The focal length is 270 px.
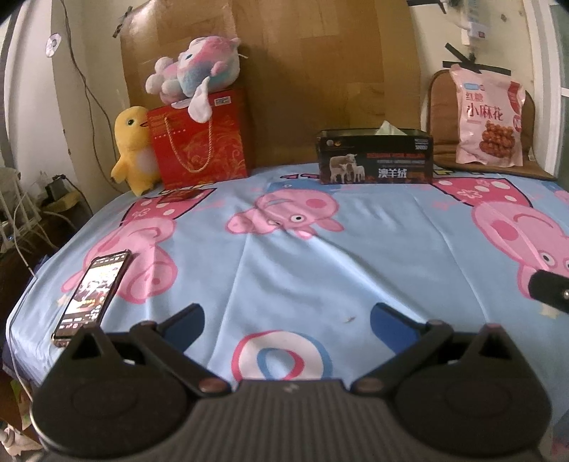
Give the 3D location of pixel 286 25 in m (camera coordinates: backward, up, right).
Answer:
(-0.434, 0.481, -0.011)

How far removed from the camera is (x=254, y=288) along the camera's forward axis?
239 millimetres

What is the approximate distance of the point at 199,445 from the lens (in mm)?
39

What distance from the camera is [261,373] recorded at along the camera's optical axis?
0.540 feet

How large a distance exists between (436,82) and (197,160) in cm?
57.7

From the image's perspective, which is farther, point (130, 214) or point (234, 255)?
point (130, 214)

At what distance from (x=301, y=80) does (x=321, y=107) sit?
0.077m

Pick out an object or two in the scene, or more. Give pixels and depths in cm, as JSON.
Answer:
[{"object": "blue sheet", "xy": [320, 270], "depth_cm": 24.8}]

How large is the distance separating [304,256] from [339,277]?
0.158ft

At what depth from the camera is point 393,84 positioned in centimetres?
48.1

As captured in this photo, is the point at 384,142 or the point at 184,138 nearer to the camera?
the point at 384,142

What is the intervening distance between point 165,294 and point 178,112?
396mm

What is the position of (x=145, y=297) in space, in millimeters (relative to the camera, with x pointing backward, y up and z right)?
(-240, -56, -150)

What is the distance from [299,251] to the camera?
27.6 centimetres

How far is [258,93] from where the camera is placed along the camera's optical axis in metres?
0.533

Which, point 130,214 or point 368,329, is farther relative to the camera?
point 130,214

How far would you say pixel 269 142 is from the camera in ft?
1.947

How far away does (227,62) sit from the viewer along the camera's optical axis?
0.413m
